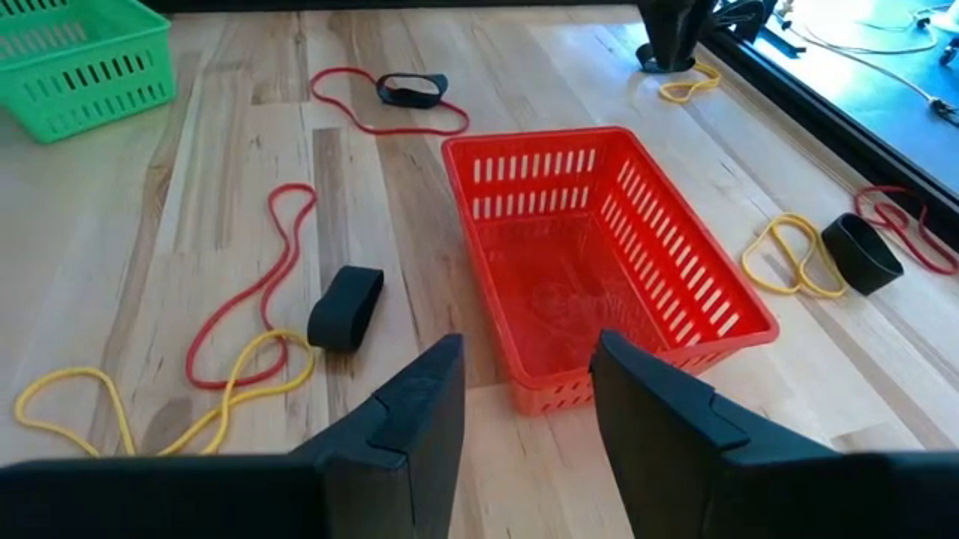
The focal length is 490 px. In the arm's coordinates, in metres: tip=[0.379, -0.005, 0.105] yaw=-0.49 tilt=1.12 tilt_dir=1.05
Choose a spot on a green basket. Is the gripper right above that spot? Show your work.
Green basket: pixel (84, 50)
Going straight down, the gripper lands at: (496, 517)
Gap right in the image ≈ -0.262 m
Gap up in the image ≈ 0.243 m
Image right, in the arm's axes = (cos(yaw), sin(yaw)) = (cos(-0.49), sin(-0.49)) = (0.882, -0.471)
Image up, in the arm's axes = (-sin(yaw), cos(yaw)) = (0.471, 0.882)
Move = gap right × image right + gap up × image up = -0.262 × (0.882, -0.471) + 0.243 × (0.471, 0.882) = (-0.117, 0.338) m
Target = tip + move = (0.379, -0.005) + (-0.117, 0.338) = (0.262, 0.333) m
Distance to move = √((-0.117)² + 0.338²) = 0.358 m
Lined up (within 0.02 m)? 0.358 ≥ 0.02, so no
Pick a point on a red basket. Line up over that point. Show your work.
Red basket: pixel (597, 255)
Going straight down, the gripper lands at: (496, 517)
Gap right in the image ≈ 0.060 m
Gap up in the image ≈ 0.147 m
Image right, in the arm's axes = (cos(yaw), sin(yaw)) = (cos(-0.49), sin(-0.49)) = (0.882, -0.471)
Image up, in the arm's axes = (-sin(yaw), cos(yaw)) = (0.471, 0.882)
Move = gap right × image right + gap up × image up = 0.060 × (0.882, -0.471) + 0.147 × (0.471, 0.882) = (0.122, 0.101) m
Target = tip + move = (0.379, -0.005) + (0.122, 0.101) = (0.501, 0.096) m
Distance to move = √(0.122² + 0.101²) = 0.158 m
Lined up before moving (within 0.02 m)? 0.158 ≥ 0.02, so no
